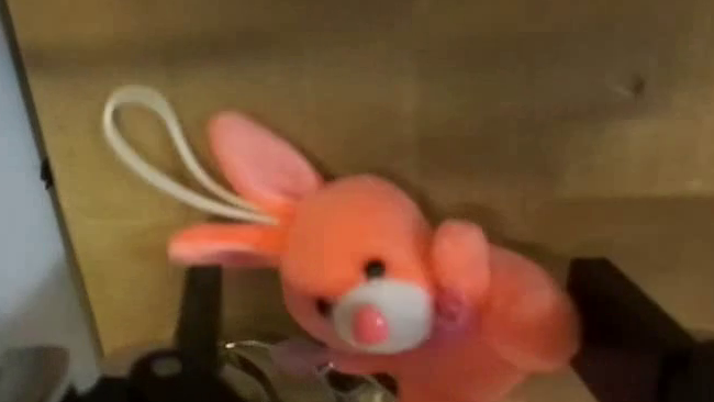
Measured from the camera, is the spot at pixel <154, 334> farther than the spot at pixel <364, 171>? yes
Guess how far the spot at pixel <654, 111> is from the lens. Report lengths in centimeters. The z-distance from the camera to the spot at pixel <654, 111> is 16cm.
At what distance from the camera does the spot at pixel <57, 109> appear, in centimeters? The spot at pixel <57, 109> is at a depth of 17cm.
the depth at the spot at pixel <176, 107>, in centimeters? The spot at pixel <176, 107> is at a depth of 17cm.
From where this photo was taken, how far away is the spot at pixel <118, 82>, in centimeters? The spot at pixel <118, 82> appears at a camera distance of 17cm.
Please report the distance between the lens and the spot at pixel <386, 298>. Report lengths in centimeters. The distance from the camera to the spot at pixel <386, 298> is 15cm.
